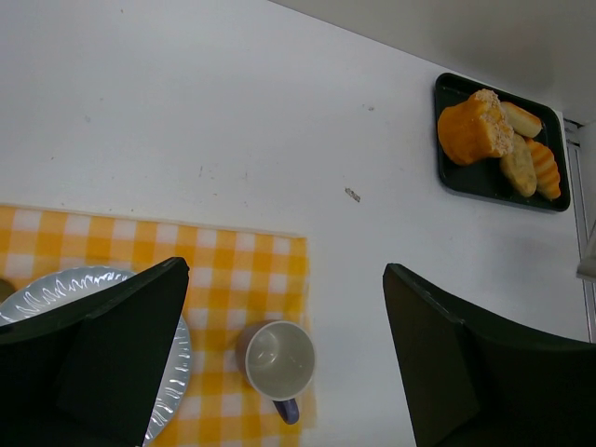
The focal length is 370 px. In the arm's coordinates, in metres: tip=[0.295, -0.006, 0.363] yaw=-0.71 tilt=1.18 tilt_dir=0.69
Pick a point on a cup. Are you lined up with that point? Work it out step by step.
Cup: at (277, 358)
Going straight down, the gripper lands at: (192, 305)
Gap right in the image: about 0.101 m
Gap up in the image: about -0.062 m
Image right, in the arm's axes = (cos(yaw), sin(yaw)) = (cos(-0.71), sin(-0.71)) = (0.758, -0.652)
Image up, in the arm's axes = (-sin(yaw), cos(yaw)) = (0.652, 0.758)
Move = gap right * image right + gap up * image up = 0.101 * (0.758, -0.652) + (-0.062) * (0.652, 0.758) = (0.036, -0.113) m
Target = tip + move = (0.295, -0.006) + (0.036, -0.113) = (0.331, -0.119) m
Length of the move = sqrt(0.036^2 + (-0.113)^2) = 0.119 m
Lined up (within 0.02 m)? 0.119 >= 0.02, so no
